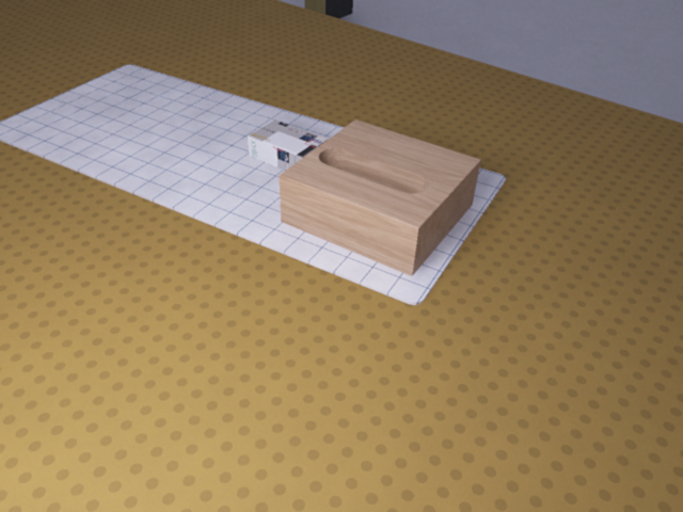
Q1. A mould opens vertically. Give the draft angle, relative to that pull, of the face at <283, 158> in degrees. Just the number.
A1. 0

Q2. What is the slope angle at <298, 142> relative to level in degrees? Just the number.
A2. 0

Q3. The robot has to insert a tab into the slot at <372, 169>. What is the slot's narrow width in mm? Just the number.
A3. 35

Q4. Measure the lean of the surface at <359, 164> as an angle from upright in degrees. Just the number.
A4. 0

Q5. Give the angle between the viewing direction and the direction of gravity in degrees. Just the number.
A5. 50

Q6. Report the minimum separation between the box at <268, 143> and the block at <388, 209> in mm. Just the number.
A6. 27

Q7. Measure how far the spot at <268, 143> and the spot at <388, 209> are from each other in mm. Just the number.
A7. 200

